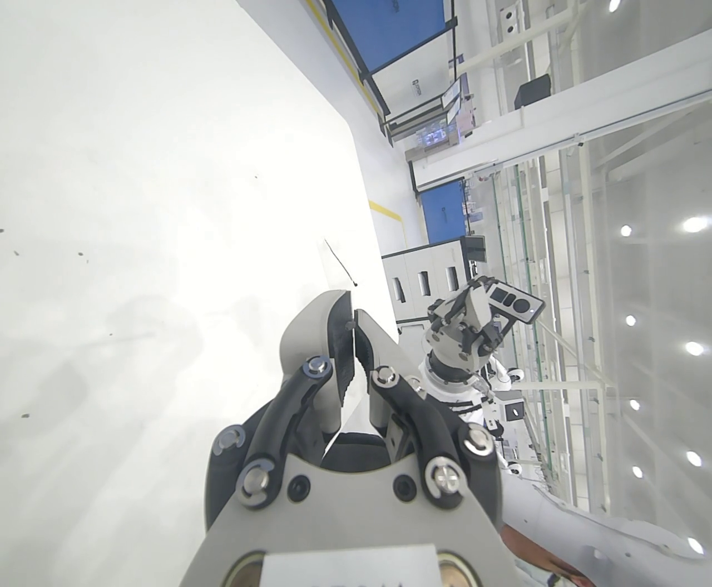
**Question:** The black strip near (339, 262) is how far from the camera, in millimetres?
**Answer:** 459 mm or so.

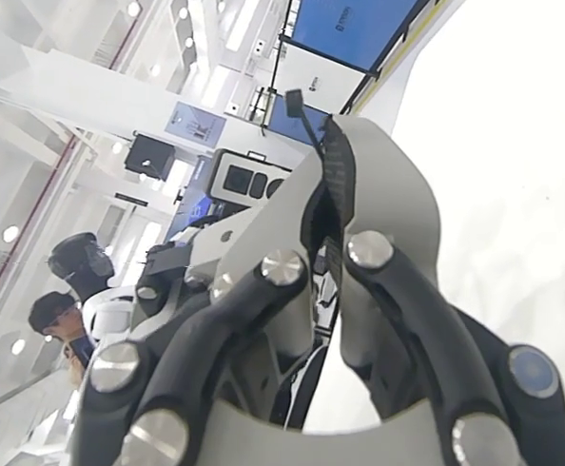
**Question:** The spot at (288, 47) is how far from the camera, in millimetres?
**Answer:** 3936 mm or so.

